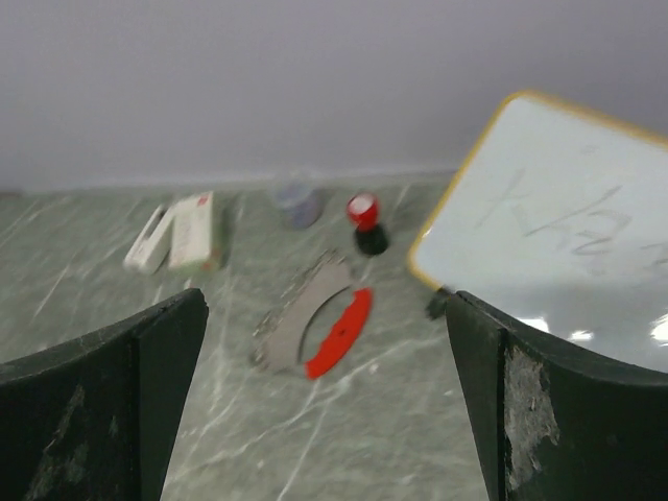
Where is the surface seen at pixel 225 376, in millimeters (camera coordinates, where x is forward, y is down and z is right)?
(450, 141, -127)

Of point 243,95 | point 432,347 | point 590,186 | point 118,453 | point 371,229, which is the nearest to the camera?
point 118,453

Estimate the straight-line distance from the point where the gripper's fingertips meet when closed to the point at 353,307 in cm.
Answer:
31.3

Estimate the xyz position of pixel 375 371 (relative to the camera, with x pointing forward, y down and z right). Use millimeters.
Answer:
(416, 125, 34)

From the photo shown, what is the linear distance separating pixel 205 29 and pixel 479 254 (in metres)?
0.378

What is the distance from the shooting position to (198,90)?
0.519m

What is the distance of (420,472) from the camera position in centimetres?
35.5

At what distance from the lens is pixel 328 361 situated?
0.431 metres

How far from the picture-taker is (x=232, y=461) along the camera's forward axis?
39.5cm

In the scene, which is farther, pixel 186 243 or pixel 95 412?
pixel 186 243

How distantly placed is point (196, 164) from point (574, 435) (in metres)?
0.648

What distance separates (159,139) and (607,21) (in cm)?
56.6

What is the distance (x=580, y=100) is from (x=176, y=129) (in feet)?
1.690

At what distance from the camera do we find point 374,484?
1.174 ft

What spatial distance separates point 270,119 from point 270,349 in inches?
11.63

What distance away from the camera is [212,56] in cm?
47.5

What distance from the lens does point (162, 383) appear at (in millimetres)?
113

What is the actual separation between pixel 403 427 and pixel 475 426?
0.939 ft

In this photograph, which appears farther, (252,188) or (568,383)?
(252,188)

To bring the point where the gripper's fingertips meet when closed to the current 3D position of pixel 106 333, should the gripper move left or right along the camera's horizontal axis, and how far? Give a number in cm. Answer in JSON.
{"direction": "left", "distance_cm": 5.5}

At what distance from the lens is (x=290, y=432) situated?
399 millimetres

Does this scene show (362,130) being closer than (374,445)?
No

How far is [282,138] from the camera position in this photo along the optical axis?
566mm

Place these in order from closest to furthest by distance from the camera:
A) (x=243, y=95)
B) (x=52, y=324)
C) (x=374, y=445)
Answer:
(x=374, y=445)
(x=243, y=95)
(x=52, y=324)

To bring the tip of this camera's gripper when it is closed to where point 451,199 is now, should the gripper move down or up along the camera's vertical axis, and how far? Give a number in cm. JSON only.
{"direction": "up", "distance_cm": 6.6}

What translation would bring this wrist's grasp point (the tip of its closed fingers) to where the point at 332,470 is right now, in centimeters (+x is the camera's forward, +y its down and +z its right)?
(22.2, 18.6, -0.5)

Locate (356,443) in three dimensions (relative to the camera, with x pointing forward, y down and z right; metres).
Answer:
(0.381, 0.182, 0.014)
